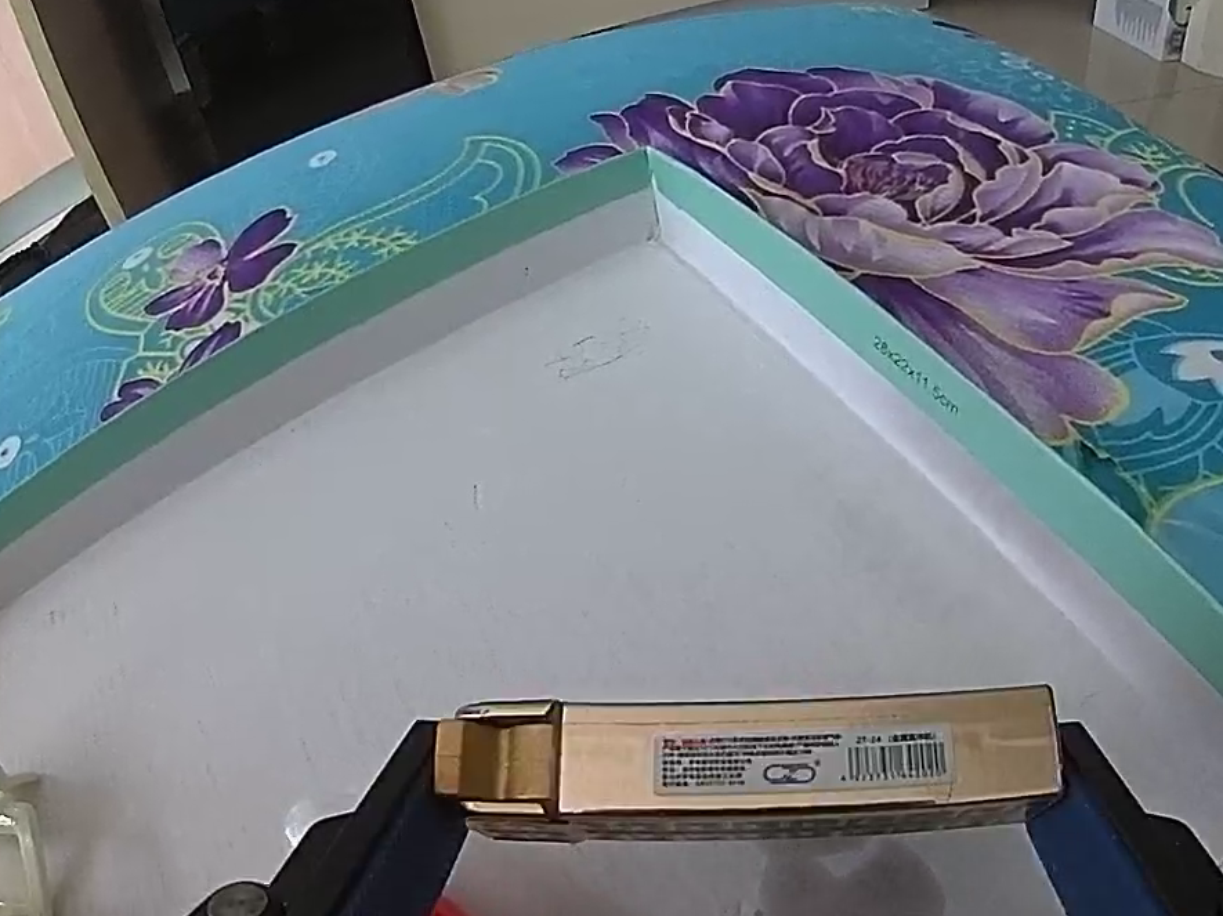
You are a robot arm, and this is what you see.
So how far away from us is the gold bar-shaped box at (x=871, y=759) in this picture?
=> 4 inches
